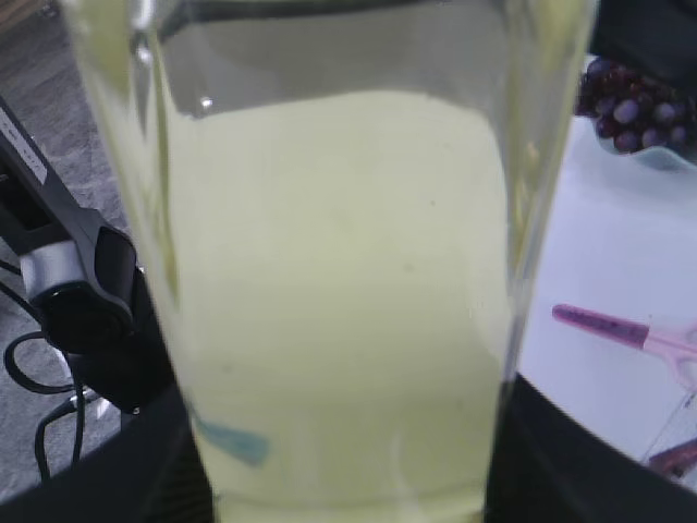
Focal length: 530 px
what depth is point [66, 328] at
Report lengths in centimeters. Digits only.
40.8
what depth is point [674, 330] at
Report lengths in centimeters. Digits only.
39.4
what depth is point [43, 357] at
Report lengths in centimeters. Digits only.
212.4
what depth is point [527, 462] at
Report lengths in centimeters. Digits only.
7.5
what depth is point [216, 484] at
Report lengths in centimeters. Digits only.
9.1
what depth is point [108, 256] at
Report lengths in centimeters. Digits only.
43.6
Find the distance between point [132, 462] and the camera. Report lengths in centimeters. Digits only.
7.3
